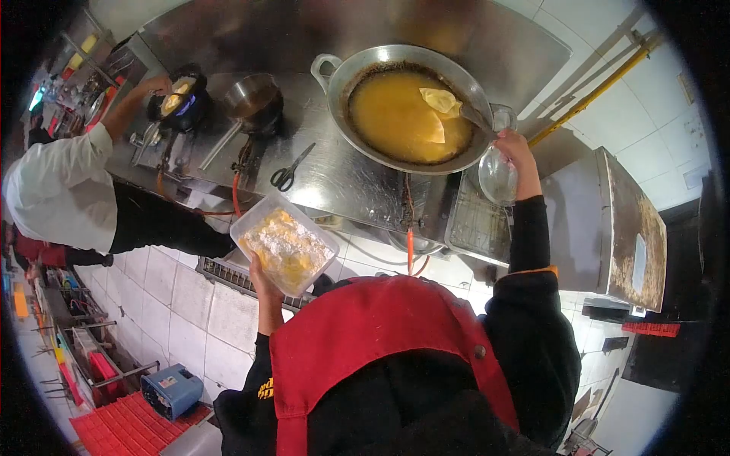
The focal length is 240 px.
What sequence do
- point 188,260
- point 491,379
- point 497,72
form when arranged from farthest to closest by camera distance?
point 188,260 > point 497,72 > point 491,379

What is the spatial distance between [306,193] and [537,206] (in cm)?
65.1

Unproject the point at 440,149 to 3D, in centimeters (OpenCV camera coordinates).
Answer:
(20.9, -21.0, 56.4)

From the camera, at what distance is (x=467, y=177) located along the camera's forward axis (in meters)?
0.738

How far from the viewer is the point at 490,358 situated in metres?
0.172

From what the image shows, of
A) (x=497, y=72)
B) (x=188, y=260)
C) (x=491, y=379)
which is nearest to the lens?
(x=491, y=379)

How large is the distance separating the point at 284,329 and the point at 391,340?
160 millimetres

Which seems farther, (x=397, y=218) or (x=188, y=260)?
(x=188, y=260)

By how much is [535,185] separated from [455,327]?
0.313 meters

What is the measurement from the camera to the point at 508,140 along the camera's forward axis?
36.6 centimetres

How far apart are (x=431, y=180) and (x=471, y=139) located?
21.3 centimetres

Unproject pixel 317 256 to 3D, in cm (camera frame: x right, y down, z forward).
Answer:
(-10.4, 6.5, 56.4)

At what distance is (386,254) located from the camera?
1.382 metres

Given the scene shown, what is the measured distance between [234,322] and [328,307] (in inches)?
52.64

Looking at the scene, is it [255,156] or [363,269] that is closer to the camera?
[255,156]

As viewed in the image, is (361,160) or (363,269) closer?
(361,160)

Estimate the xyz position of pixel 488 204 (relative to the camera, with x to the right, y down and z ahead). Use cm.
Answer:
(45.0, -8.7, 73.2)

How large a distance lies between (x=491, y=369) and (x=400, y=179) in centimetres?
63.8

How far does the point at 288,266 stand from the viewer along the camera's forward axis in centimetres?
53.6

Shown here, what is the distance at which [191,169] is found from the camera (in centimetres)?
78.9

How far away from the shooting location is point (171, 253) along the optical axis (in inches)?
52.48

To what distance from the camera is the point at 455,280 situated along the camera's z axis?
1.360 m

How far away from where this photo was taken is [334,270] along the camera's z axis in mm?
1337
